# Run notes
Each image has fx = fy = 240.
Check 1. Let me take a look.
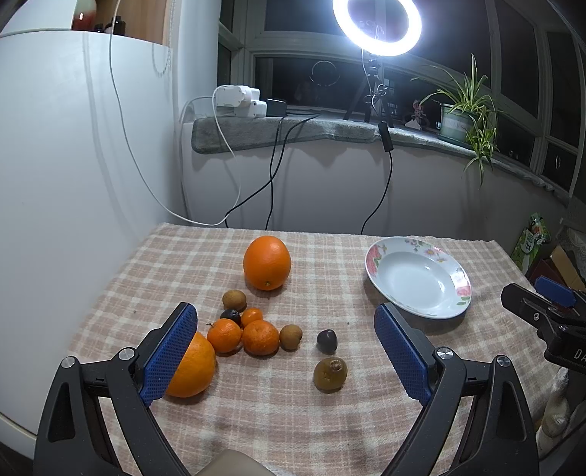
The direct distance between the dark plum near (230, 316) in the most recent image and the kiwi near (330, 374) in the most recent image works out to 127 mm.
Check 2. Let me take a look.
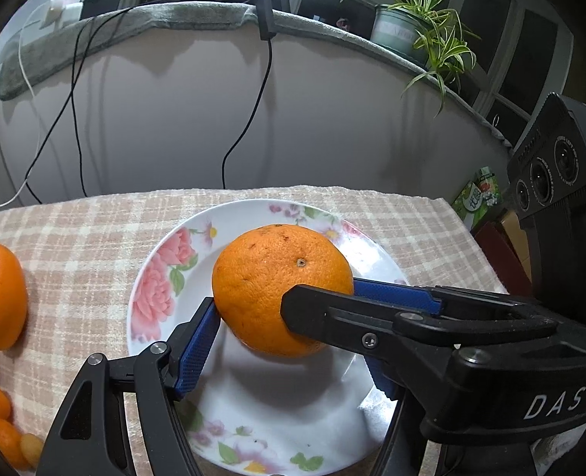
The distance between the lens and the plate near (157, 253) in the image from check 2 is 119 mm.
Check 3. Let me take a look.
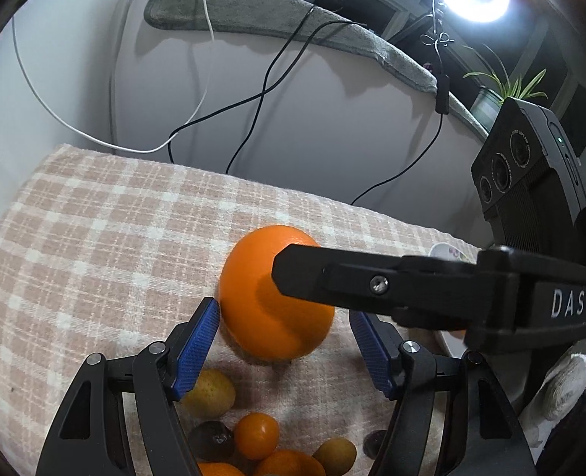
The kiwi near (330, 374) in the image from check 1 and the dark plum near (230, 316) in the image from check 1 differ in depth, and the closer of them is the kiwi.
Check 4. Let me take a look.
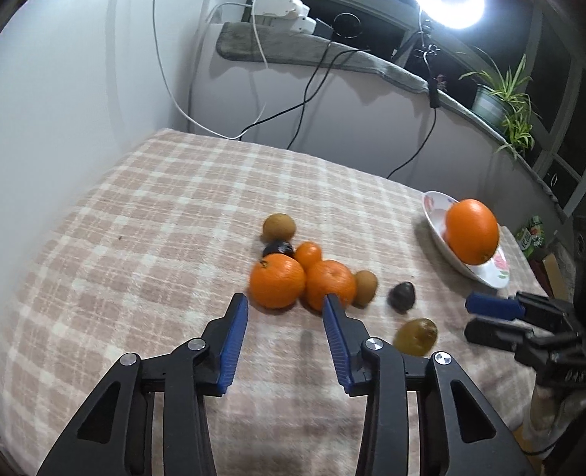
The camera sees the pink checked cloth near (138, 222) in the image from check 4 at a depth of 176 mm.
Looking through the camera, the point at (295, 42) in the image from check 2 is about 238 mm away.
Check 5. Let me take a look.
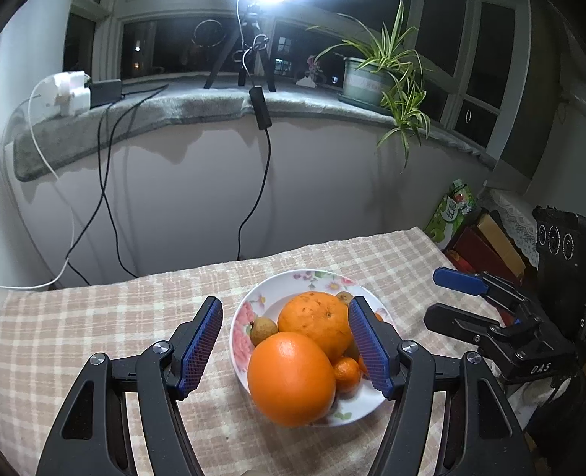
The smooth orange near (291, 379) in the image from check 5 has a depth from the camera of 131 mm.
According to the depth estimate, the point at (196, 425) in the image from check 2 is 73 mm from the camera.
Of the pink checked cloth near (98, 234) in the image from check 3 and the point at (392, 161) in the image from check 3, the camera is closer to the pink checked cloth near (98, 234) in the image from check 3.
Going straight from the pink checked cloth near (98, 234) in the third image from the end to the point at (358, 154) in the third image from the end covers 389 mm.
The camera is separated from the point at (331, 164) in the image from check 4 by 343 mm.
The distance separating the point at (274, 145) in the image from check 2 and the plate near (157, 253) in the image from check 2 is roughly 301 mm.
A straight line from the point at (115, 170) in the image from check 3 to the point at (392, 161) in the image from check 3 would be 429 mm long.
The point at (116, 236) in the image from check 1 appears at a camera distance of 307 mm.
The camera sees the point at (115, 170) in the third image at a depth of 159 mm.
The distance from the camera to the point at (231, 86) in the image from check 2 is 269 mm.
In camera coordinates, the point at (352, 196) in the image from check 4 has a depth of 292 mm.
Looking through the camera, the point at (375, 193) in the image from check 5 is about 573 mm away.
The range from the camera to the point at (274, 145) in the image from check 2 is 368 mm.
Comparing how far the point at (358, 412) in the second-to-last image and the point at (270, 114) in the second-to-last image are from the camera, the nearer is the point at (358, 412) in the second-to-last image.
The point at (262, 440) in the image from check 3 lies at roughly 84 mm from the camera.
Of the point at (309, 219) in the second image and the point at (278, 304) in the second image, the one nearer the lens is the point at (278, 304) in the second image.
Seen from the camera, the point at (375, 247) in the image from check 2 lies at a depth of 172 mm.
